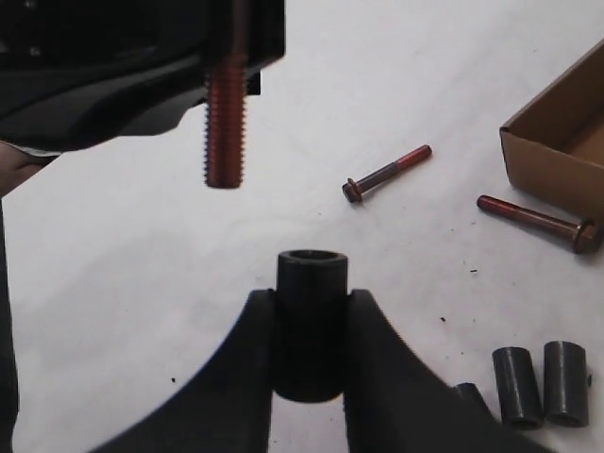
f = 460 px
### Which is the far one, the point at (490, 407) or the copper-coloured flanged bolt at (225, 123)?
the point at (490, 407)

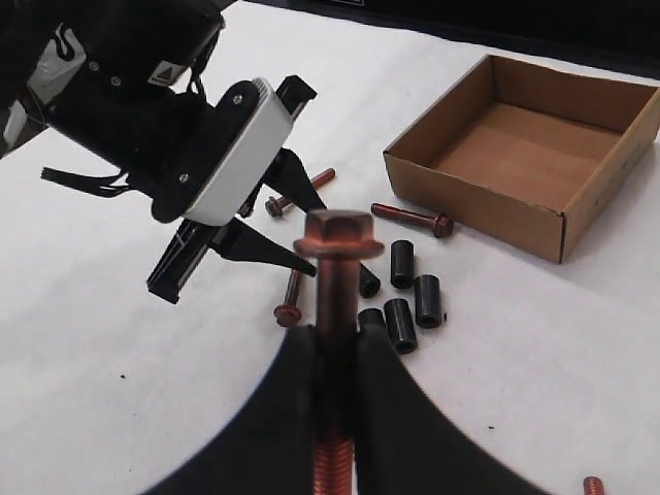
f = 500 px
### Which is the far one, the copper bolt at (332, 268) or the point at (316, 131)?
the point at (316, 131)

